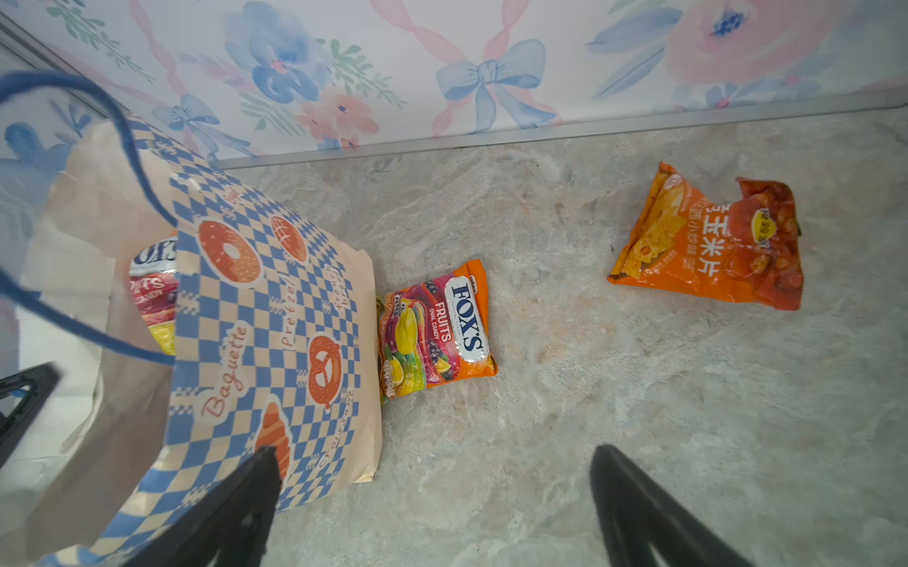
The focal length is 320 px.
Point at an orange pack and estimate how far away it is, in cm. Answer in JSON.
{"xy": [433, 317], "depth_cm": 37.3}
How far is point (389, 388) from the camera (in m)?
0.370
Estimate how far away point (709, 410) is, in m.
0.297
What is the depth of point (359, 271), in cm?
37.3
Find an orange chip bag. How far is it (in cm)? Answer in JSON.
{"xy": [704, 249], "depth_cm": 29.2}
